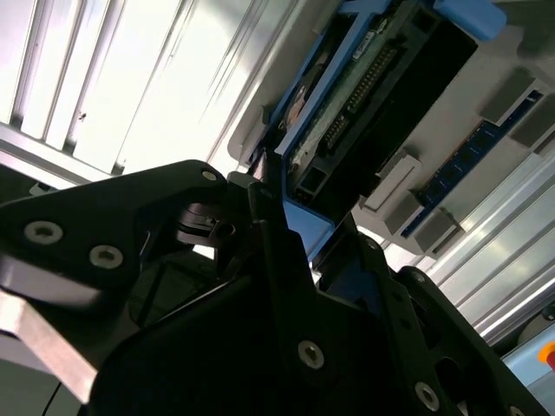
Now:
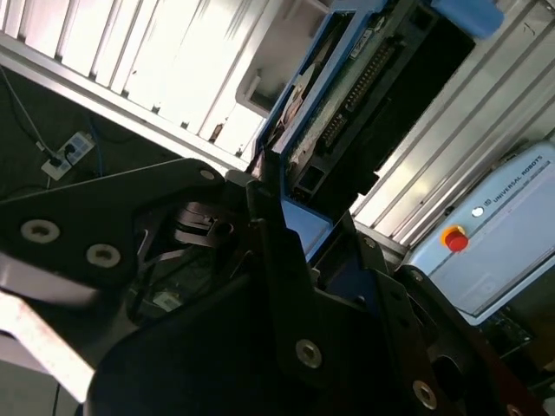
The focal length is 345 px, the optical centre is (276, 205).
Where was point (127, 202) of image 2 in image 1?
on the gripper
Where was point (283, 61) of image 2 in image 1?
hidden
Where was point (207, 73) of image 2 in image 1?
[195, 118]
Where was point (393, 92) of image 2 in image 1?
moved
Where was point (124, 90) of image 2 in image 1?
[68, 143]
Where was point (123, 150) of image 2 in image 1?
hidden
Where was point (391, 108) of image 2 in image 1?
moved
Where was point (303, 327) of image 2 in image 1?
on the gripper
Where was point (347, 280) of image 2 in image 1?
on the gripper
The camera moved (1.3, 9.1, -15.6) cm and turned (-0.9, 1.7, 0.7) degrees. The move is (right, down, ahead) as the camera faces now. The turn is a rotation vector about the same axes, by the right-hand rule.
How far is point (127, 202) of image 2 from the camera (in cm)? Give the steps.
In image 1: it moves with the camera, so can't triangulate
Depth ≈ 8.6 cm
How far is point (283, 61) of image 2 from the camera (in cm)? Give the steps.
In image 1: hidden, so can't triangulate
Depth ≈ 40.4 cm
